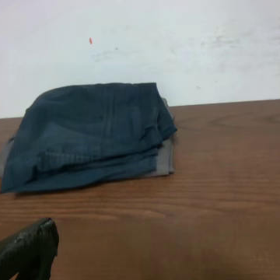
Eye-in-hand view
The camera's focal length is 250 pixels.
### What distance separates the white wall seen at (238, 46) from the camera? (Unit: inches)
~20.1 in

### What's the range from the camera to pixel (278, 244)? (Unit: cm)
~25.5 cm

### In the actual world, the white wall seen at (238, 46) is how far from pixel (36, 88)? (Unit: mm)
~468 mm

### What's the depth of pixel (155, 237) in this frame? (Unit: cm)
~29.8 cm

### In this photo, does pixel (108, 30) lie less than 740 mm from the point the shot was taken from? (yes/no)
Yes

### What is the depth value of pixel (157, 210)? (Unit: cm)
~33.3 cm

